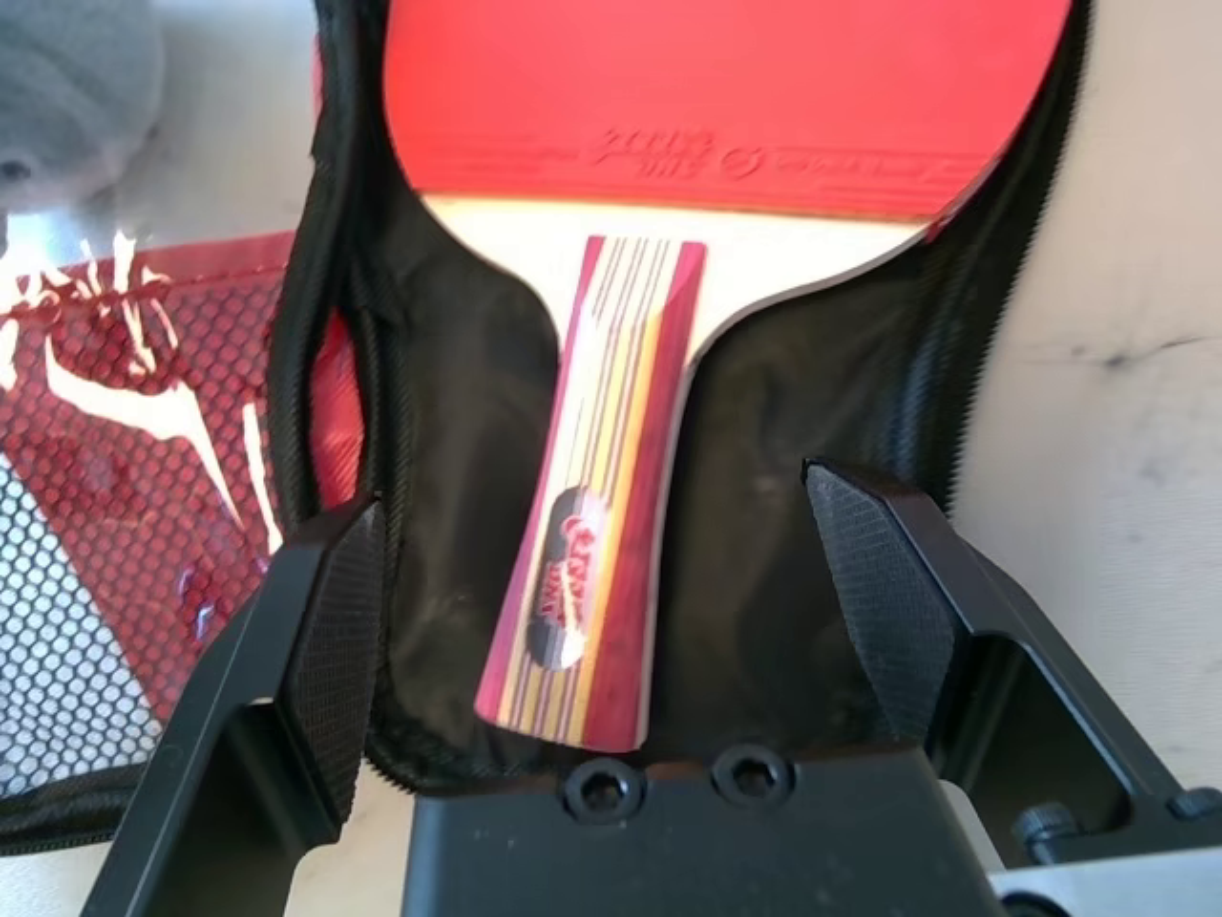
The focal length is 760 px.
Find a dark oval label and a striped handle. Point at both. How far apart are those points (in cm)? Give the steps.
Dark oval label: pixel (558, 629), depth ≈ 15.2 cm
Striped handle: pixel (566, 673), depth ≈ 15.1 cm
Offset in the image plane ≈ 0.9 cm
Depth offset = 15.2 − 15.1 = 0.1 cm
Total distance = √(offset in the image plane² + depth offset²) = √(0.9² + 0.1²) = 0.9 cm
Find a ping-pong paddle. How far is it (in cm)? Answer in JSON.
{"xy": [676, 163], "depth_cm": 16.7}
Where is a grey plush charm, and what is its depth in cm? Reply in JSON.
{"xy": [83, 62], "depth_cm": 19.6}
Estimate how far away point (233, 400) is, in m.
0.17
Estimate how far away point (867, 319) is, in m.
0.16
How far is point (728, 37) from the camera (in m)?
0.17
